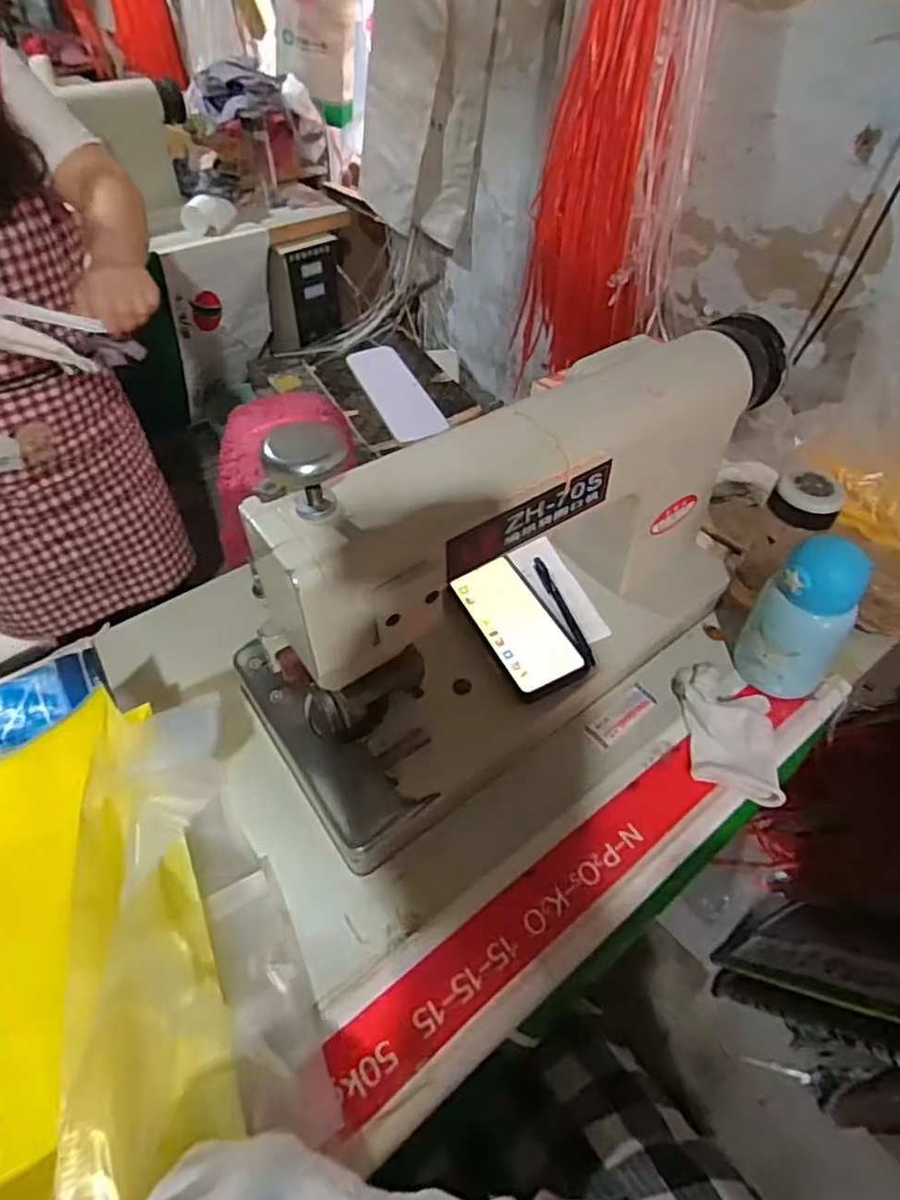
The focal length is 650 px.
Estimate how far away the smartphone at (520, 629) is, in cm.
65.4
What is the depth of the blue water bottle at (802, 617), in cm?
61.8
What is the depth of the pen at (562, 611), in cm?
67.3
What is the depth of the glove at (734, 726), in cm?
62.6
